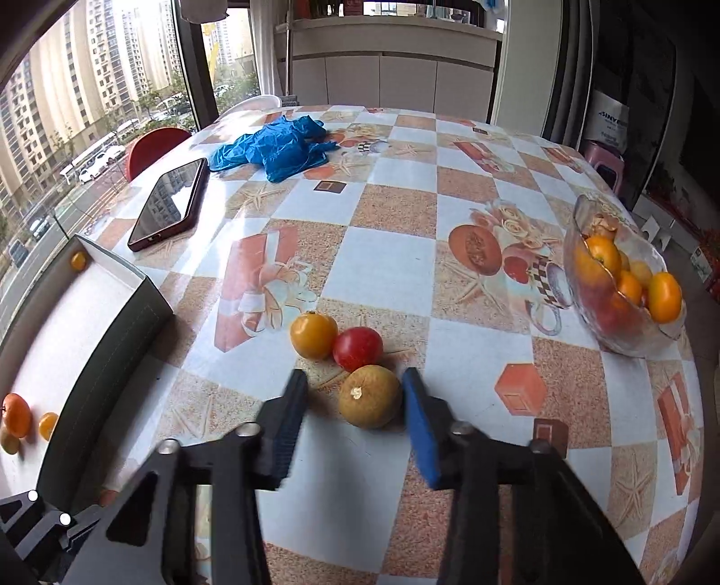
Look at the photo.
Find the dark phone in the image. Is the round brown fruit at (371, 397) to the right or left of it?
right

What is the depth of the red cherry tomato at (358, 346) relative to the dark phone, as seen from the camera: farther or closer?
closer

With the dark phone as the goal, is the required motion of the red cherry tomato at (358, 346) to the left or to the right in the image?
left

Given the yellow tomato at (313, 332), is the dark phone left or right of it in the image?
left

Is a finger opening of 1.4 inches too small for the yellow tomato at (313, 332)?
no

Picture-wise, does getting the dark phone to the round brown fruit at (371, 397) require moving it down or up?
down

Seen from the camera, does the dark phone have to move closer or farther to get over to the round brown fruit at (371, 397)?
closer

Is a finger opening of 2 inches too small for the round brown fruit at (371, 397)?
no

